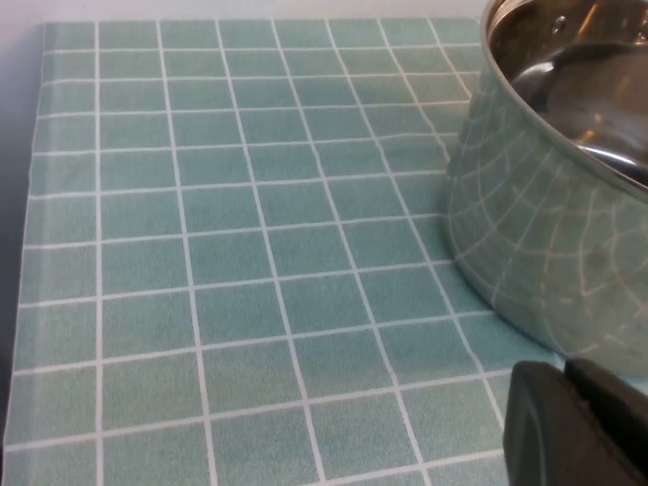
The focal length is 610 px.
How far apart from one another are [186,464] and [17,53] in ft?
1.35

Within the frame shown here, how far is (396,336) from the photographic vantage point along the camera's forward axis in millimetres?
348

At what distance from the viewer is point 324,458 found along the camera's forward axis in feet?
0.97

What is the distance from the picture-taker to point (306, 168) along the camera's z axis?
43.7cm

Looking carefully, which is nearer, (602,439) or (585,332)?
(602,439)

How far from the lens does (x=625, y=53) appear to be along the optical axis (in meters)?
0.41

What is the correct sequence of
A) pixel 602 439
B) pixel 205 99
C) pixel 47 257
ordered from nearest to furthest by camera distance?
pixel 602 439, pixel 47 257, pixel 205 99

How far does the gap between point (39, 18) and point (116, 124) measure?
0.15 m

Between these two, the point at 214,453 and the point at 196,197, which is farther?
the point at 196,197

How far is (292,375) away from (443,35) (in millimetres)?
403

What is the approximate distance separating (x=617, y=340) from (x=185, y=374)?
22.5 centimetres

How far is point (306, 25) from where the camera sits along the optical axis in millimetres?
568

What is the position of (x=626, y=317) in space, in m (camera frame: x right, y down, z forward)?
(0.153, 0.033, 0.309)

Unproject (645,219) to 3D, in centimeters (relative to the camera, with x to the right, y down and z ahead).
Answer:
(14.0, -1.4, 26.7)

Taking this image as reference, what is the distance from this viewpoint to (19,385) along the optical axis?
11.86 inches

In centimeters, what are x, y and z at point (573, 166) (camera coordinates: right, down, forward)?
(11.2, -3.8, 27.4)

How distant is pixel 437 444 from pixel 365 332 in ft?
0.24

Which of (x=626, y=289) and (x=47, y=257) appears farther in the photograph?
(x=47, y=257)

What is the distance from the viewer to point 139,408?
301 mm

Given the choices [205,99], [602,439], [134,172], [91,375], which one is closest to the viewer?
[602,439]

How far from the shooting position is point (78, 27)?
51.8 cm

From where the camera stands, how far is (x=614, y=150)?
456 mm

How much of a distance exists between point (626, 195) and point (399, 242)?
0.16 m
